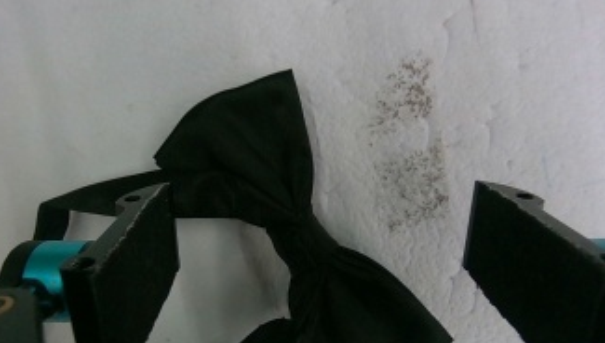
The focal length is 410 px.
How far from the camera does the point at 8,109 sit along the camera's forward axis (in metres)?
0.123

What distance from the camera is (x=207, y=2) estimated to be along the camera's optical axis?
0.127 metres

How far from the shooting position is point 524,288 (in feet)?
0.266

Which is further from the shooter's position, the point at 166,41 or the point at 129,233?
the point at 166,41

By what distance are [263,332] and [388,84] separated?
0.273 feet

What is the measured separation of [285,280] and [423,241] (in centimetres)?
4.5

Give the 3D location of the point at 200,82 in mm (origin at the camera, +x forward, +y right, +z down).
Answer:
(126, -32, -28)

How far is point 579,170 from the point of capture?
13.3cm

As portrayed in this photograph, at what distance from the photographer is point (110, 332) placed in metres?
0.062

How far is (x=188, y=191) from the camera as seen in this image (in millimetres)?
104

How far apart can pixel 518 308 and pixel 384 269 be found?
39 millimetres

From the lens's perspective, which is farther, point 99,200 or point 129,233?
point 99,200

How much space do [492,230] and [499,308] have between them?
0.055 ft

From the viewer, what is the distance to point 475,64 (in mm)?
131

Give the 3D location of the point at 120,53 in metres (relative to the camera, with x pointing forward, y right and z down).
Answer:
(0.125, -0.057, -0.037)

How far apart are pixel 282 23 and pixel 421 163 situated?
62mm

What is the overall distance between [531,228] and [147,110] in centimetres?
10.7

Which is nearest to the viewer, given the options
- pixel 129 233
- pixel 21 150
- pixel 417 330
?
pixel 129 233

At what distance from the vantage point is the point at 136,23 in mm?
125

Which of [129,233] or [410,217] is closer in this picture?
[129,233]

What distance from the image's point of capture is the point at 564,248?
0.232 feet

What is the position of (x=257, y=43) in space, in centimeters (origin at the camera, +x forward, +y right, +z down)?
(12.8, -1.4, -4.0)

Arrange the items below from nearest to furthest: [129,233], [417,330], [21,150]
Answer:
[129,233]
[417,330]
[21,150]
